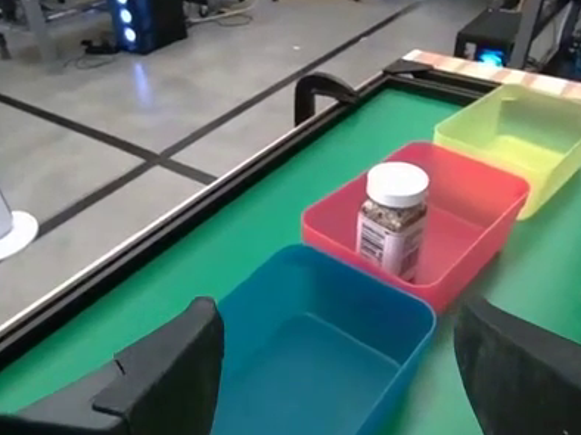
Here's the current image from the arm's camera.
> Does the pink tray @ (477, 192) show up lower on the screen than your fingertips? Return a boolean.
False.
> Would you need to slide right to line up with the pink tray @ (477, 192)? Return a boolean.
True
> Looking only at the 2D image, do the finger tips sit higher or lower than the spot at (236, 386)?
Higher.
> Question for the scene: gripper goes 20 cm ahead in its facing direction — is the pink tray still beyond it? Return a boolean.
True
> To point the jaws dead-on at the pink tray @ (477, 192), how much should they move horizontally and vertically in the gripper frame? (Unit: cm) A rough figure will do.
18 cm right / 7 cm down.
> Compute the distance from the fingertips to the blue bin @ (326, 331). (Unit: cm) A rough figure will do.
31 cm.
